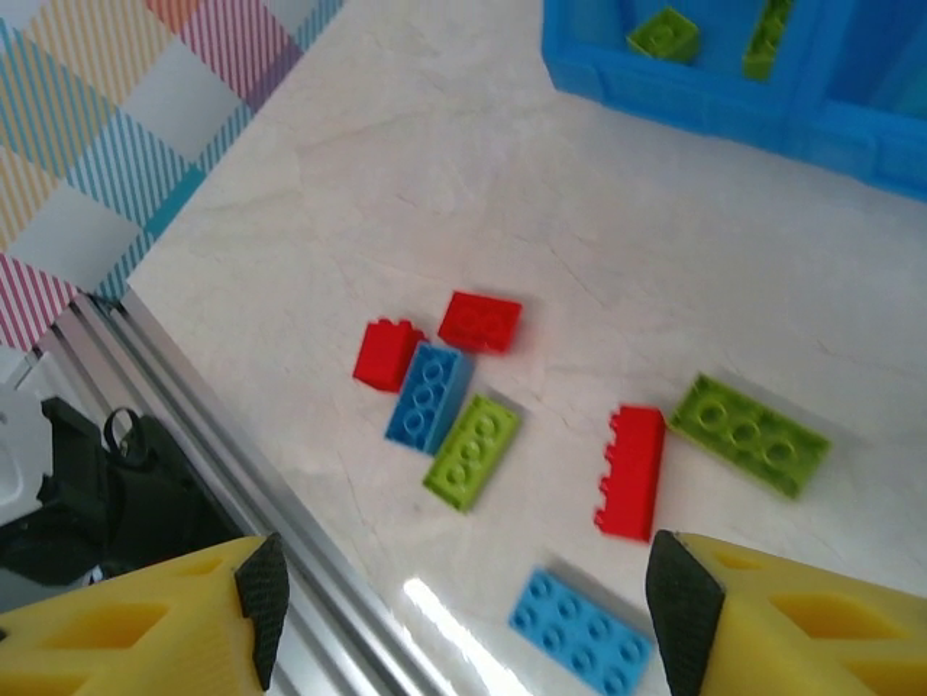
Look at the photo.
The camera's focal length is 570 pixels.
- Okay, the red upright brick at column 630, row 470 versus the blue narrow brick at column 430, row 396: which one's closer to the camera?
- the red upright brick
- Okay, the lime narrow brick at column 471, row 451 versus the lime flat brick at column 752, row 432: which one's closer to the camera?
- the lime flat brick
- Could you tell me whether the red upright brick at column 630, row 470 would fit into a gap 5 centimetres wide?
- yes
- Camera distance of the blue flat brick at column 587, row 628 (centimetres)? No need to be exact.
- around 26 centimetres
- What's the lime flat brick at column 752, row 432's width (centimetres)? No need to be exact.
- around 3 centimetres
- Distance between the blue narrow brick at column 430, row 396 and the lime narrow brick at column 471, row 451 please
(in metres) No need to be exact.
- around 0.04 metres
